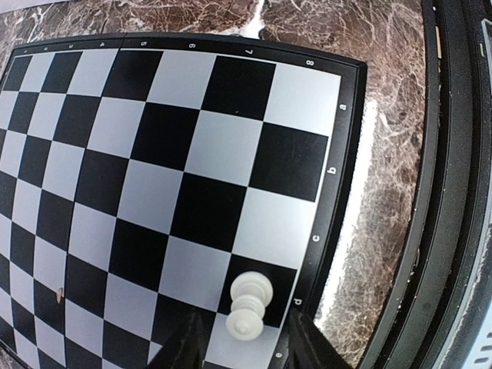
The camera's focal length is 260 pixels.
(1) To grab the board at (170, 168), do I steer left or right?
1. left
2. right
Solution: 1
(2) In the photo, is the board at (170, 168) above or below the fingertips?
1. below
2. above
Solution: 2
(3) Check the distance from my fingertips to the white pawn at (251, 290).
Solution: 1.6 cm
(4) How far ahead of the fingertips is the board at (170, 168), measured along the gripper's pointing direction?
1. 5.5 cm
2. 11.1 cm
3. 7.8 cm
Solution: 1
